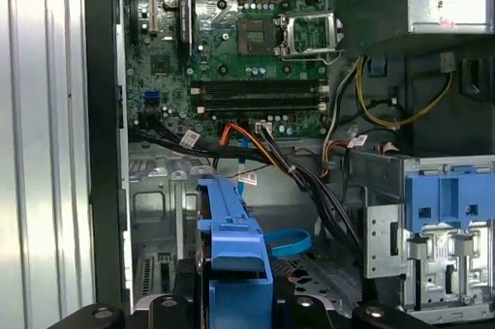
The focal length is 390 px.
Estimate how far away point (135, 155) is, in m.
0.441
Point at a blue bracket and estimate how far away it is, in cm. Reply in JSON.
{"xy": [240, 299], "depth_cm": 12.7}
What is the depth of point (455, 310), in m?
0.325
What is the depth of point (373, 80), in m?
0.474
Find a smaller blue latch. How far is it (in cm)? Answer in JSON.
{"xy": [462, 196], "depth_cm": 31.3}
